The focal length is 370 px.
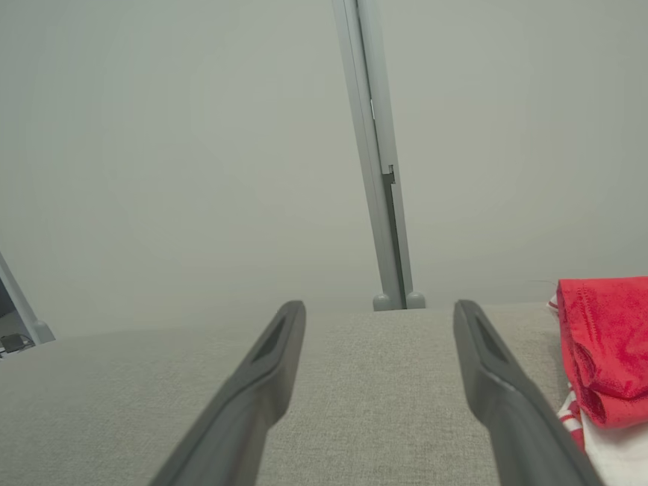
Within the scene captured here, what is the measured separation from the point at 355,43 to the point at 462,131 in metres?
0.229

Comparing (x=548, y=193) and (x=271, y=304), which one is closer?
(x=548, y=193)

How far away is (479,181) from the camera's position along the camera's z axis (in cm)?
63.7

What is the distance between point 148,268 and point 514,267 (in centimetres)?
80.6

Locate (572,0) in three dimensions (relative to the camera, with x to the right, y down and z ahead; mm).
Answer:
(365, -360, 523)

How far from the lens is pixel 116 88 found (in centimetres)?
79.3

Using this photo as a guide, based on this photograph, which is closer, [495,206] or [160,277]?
[495,206]

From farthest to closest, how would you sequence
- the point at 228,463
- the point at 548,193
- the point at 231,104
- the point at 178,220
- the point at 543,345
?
1. the point at 178,220
2. the point at 231,104
3. the point at 548,193
4. the point at 543,345
5. the point at 228,463

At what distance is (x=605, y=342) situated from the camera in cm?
22.5

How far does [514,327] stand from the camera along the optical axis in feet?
1.128

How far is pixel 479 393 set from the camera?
79mm

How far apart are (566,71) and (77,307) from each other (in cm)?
120.0

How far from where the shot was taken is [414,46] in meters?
0.610

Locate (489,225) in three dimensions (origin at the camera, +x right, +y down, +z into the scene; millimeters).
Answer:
(303, -33, 654)

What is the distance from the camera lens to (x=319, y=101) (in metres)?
0.685

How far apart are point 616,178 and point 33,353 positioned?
3.144 ft

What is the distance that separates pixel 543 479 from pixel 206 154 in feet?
2.634

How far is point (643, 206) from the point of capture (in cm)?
56.5

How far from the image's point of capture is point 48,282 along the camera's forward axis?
102.0cm

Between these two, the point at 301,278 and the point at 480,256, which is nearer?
the point at 480,256

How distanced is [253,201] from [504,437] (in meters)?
0.747

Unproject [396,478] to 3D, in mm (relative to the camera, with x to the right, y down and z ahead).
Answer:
(43, 143, 208)

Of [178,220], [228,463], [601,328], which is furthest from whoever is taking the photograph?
[178,220]
